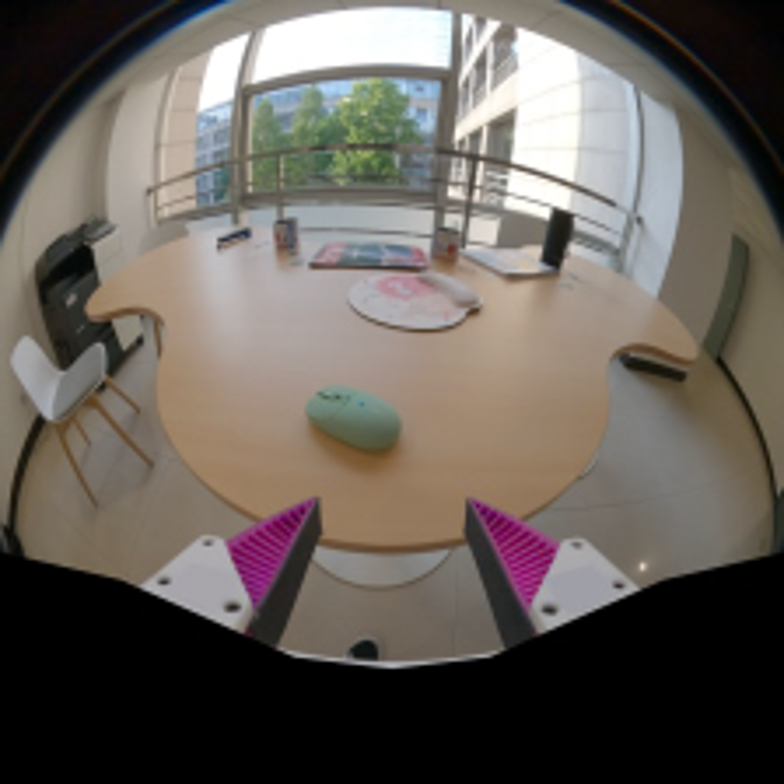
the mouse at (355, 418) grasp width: 5.3 centimetres
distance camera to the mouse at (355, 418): 29.1 centimetres
